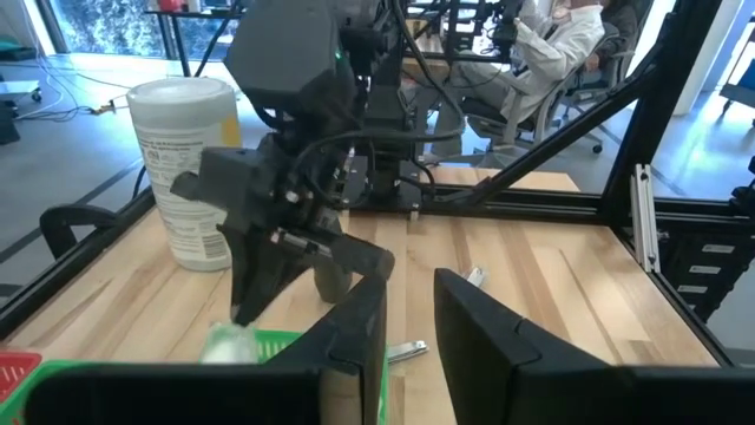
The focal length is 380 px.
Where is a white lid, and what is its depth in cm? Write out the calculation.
Pixel: (171, 90)
Edges: (129, 91), (227, 91)
Span in the image = 227 - 129 = 98 px
Physical span ~ 9.7 cm
Distance = focal length * physical span / span in the image = 380 * 9.7 / 98 = 37.6 cm
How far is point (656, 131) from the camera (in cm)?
51.4
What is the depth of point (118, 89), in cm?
391.7
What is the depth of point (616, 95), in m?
0.50
